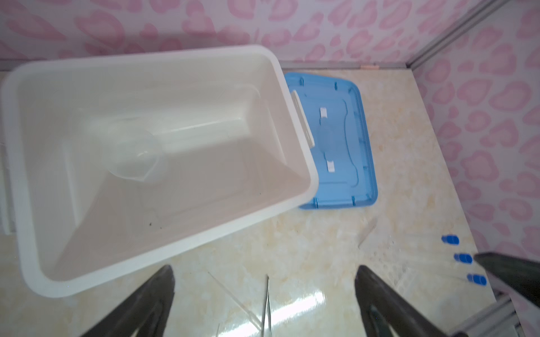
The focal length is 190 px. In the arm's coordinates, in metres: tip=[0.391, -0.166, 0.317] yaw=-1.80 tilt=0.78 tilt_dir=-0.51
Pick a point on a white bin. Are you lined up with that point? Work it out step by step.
White bin: at (171, 93)
Spot straight below the gripper: (221, 237)
Offset right in the picture ≈ -0.096 m
Offset up in the picture ≈ 0.213 m
Picture right, in the arm's axes = (cos(yaw), sin(yaw)) = (cos(-1.80), sin(-1.80)) = (-0.227, -0.974)
Picture up, in the arm's axes = (-sin(yaw), cos(yaw)) = (0.974, -0.227)
Move = offset right × picture right + offset up × picture up = -0.096 × (-0.227, -0.974) + 0.213 × (0.974, -0.227) = (0.229, 0.045) m
New position = tip + move = (0.391, -0.166) + (0.229, 0.045) = (0.620, -0.121) m
Length of the move = √(0.229² + 0.045²) = 0.233 m
Lined up (within 0.02 m)? 0.233 ≥ 0.02, so no
